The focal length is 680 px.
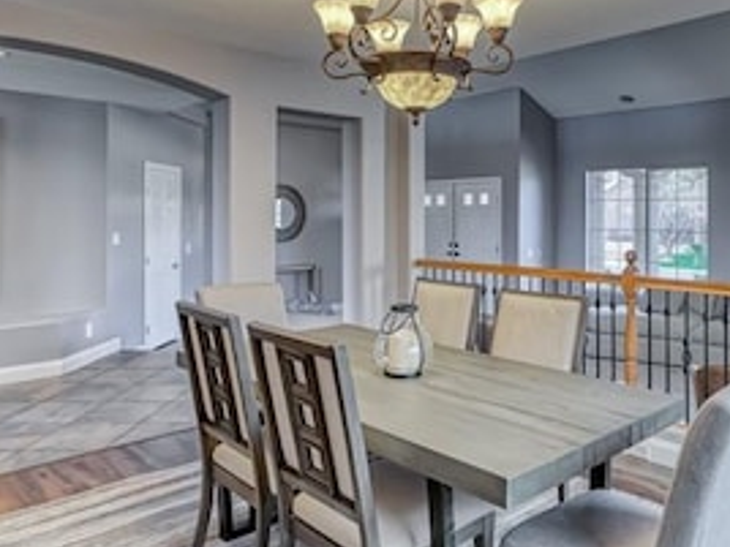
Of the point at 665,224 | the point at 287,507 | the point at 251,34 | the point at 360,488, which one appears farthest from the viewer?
the point at 665,224

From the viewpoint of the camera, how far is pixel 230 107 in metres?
4.50

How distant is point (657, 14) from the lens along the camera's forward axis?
342 cm

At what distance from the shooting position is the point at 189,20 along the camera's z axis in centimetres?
383

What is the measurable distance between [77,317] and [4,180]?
4.25 feet

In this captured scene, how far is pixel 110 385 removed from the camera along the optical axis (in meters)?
5.65

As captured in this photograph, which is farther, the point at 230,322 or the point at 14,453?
the point at 14,453

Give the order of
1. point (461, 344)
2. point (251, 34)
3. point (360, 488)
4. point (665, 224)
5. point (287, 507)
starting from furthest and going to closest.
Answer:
point (665, 224)
point (251, 34)
point (461, 344)
point (287, 507)
point (360, 488)

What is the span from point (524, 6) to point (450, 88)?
4.31 feet

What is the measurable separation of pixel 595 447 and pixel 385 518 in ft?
2.04

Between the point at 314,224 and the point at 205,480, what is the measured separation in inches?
267

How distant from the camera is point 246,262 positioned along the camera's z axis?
4666 millimetres

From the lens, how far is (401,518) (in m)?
2.01

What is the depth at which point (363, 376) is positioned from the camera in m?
2.55

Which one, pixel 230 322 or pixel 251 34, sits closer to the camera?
pixel 230 322

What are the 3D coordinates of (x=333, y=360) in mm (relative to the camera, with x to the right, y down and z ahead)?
(-67, 211, 1748)

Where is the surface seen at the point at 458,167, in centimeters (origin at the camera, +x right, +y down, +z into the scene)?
(132, -147, 906)

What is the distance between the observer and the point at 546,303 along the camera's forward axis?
2947mm

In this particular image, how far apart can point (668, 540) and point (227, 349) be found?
1428 millimetres

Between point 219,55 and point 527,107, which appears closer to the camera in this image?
point 219,55

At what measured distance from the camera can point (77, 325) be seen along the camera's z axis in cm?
618

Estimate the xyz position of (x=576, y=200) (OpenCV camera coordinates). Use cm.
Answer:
(289, -102, 886)

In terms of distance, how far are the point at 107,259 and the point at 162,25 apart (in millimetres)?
3190
